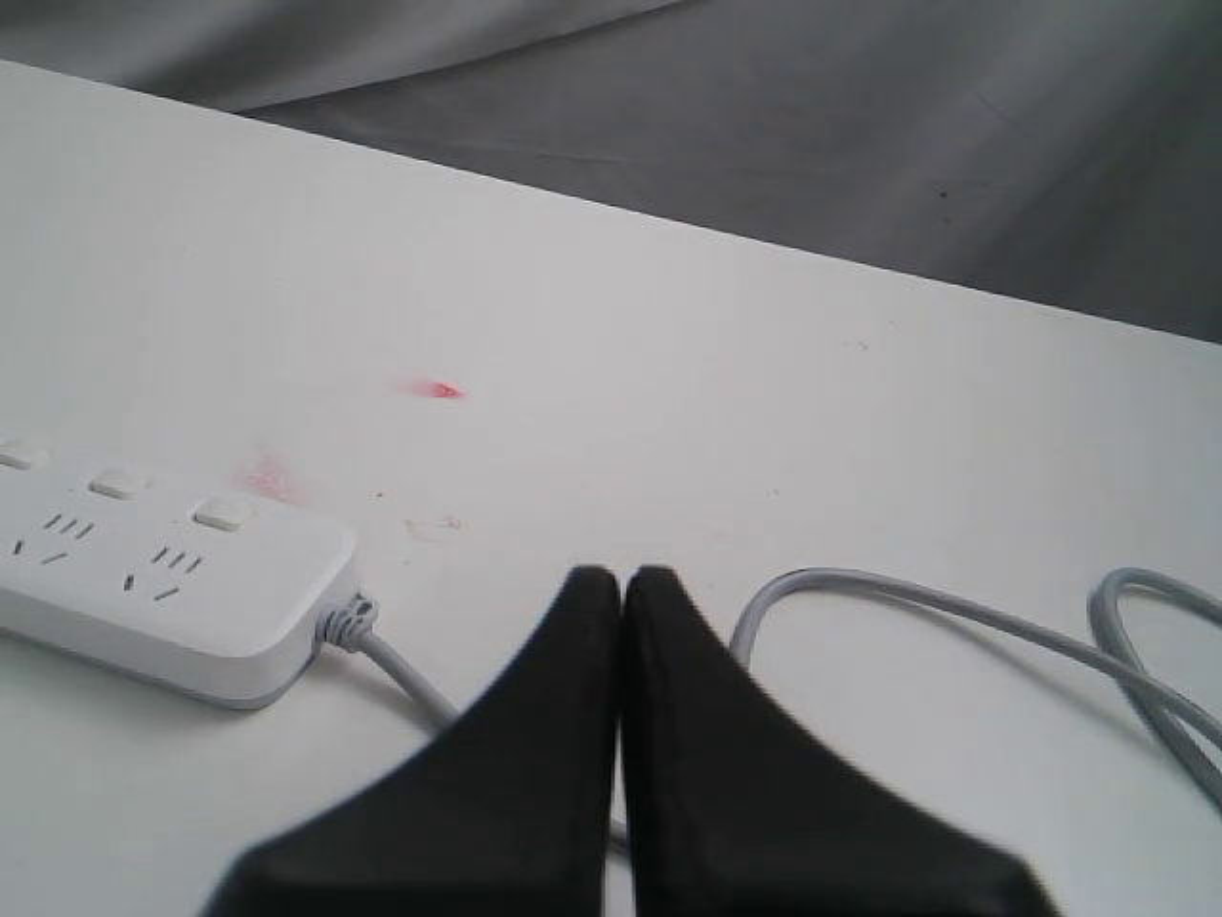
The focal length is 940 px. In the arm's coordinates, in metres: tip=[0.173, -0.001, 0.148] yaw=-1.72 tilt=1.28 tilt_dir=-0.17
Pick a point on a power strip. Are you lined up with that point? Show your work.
Power strip: pixel (184, 583)
Spot straight below the gripper: below the picture
Gap right in the picture ≈ -0.124 m
Gap up in the picture ≈ 0.138 m
Picture right, in the arm's axes = (cos(yaw), sin(yaw)) = (cos(-1.72), sin(-1.72)) = (-0.149, -0.989)
Picture up, in the arm's axes = (-sin(yaw), cos(yaw)) = (0.989, -0.149)
Move = gap right × picture right + gap up × picture up = -0.124 × (-0.149, -0.989) + 0.138 × (0.989, -0.149) = (0.155, 0.102) m
New position = tip + move = (0.173, -0.001) + (0.155, 0.102) = (0.328, 0.101) m
Distance to move = √(0.155² + 0.102²) = 0.186 m
Lined up (within 0.02 m)? 0.186 ≥ 0.02, so no
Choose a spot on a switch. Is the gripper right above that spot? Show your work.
Switch: pixel (218, 514)
Spot straight below the gripper: below the picture
Gap right in the picture ≈ -0.124 m
Gap up in the picture ≈ 0.170 m
Picture right, in the arm's axes = (cos(yaw), sin(yaw)) = (cos(-1.72), sin(-1.72)) = (-0.149, -0.989)
Picture up, in the arm's axes = (-sin(yaw), cos(yaw)) = (0.989, -0.149)
Move = gap right × picture right + gap up × picture up = -0.124 × (-0.149, -0.989) + 0.170 × (0.989, -0.149) = (0.187, 0.097) m
New position = tip + move = (0.173, -0.001) + (0.187, 0.097) = (0.360, 0.096) m
Distance to move = √(0.187² + 0.097²) = 0.211 m
Lined up (within 0.02 m)? 0.211 ≥ 0.02, so no
